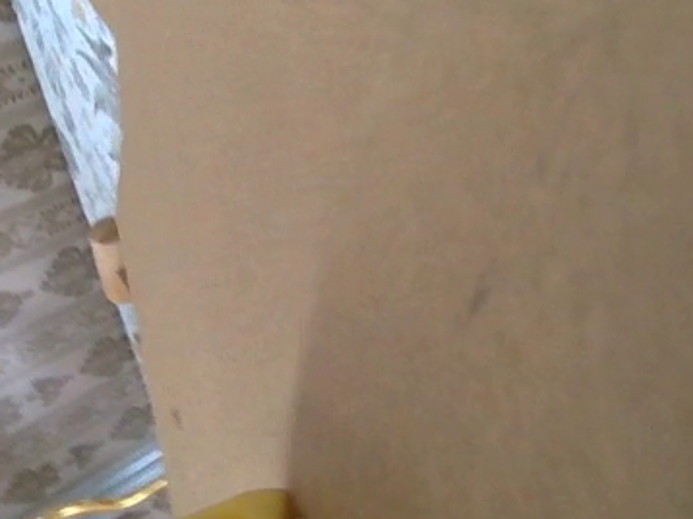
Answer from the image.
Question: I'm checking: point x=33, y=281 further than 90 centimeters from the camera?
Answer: no

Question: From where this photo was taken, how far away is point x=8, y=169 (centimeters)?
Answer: 59.7 centimeters

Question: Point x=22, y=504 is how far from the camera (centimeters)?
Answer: 87.8 centimeters

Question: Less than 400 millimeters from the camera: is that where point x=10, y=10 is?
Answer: no

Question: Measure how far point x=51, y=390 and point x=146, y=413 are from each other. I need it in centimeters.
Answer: 15.5 centimeters

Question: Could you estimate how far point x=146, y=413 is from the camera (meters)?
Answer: 0.923 meters

